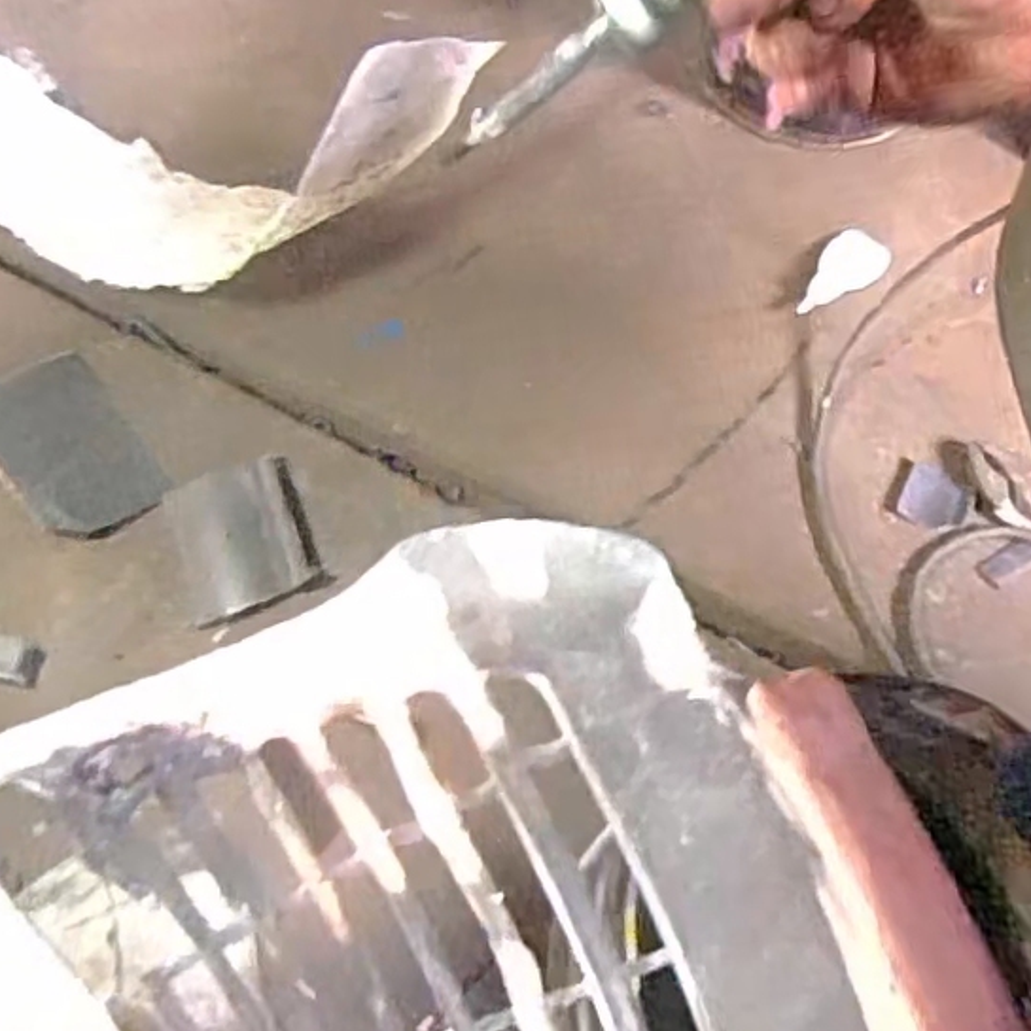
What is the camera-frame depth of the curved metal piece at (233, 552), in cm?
55.7
